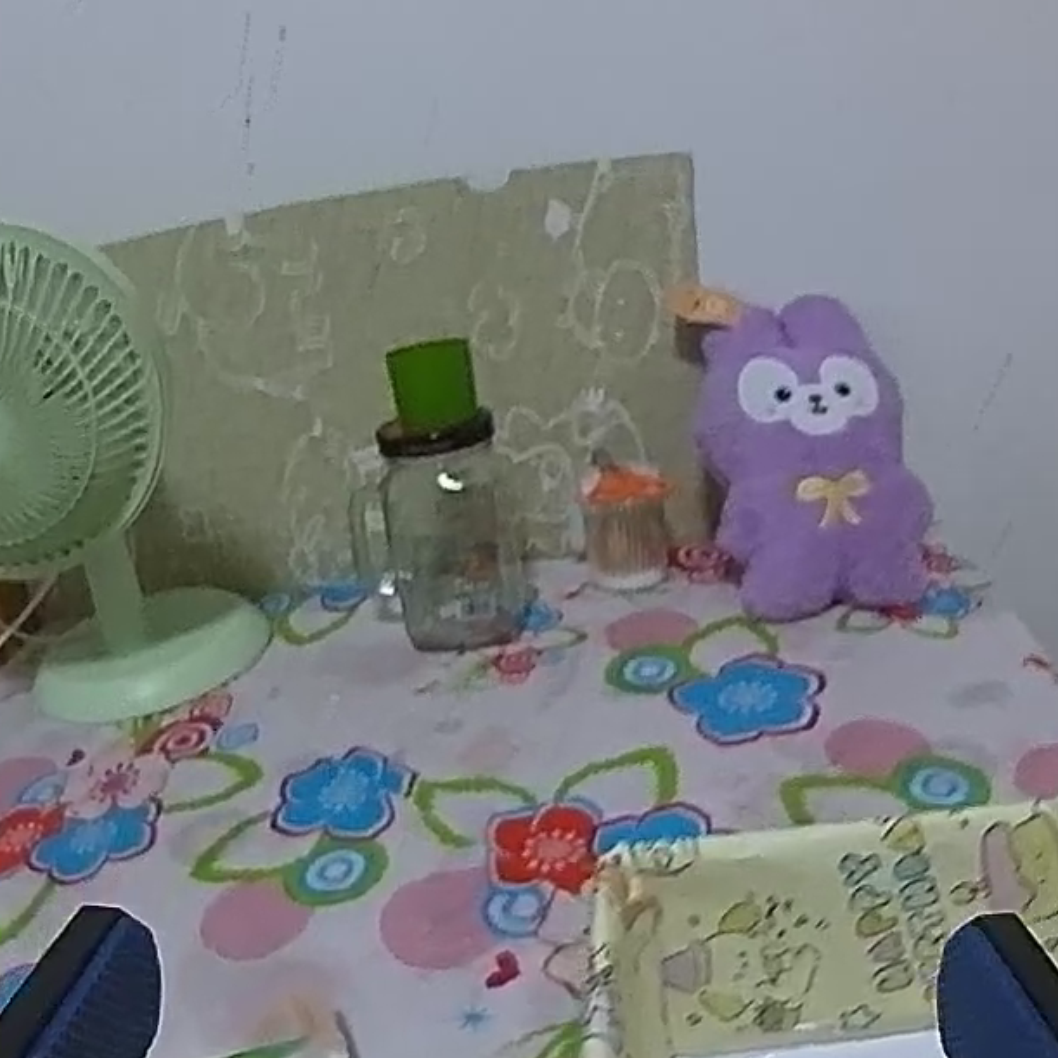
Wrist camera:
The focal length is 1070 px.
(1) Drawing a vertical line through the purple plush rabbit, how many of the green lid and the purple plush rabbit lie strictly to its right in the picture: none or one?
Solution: None
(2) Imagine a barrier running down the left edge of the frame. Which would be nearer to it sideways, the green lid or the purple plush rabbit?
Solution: The green lid
